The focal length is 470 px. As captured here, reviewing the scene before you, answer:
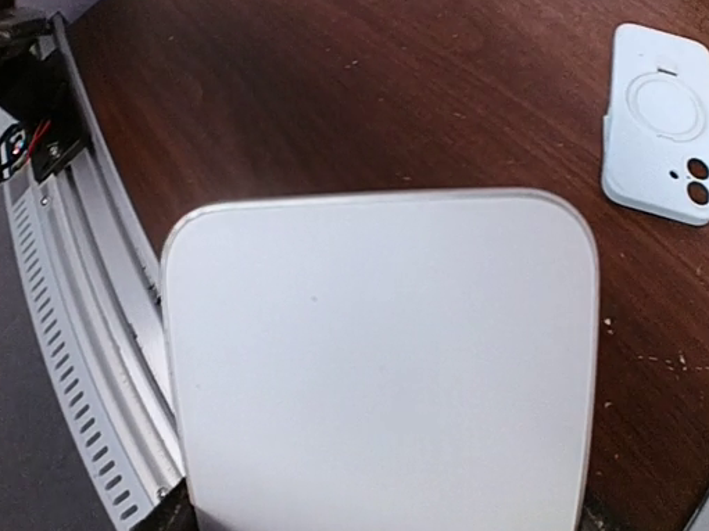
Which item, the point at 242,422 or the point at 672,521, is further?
the point at 672,521

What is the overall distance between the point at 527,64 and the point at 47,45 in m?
0.55

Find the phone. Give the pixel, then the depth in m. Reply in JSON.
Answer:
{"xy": [380, 395], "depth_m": 0.067}

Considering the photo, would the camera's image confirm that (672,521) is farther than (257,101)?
No

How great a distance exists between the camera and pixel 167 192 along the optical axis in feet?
1.07

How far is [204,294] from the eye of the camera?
0.07 metres

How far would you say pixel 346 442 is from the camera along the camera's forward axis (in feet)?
0.22

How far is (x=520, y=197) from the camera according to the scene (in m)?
0.06

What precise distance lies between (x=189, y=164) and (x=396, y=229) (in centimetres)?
30.0

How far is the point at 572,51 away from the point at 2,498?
55.5 cm

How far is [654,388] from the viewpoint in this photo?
0.21 m

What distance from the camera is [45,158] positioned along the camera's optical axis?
370mm

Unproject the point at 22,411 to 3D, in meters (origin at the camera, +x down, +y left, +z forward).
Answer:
(0.115, 0.261, 0.296)

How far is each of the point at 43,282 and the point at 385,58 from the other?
32.1 centimetres

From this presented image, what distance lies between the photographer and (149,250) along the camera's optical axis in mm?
312

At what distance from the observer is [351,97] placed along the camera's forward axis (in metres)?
0.31

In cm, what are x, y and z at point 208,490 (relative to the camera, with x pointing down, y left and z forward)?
(3.9, 2.5, 7.2)

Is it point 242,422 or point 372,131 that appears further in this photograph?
point 372,131
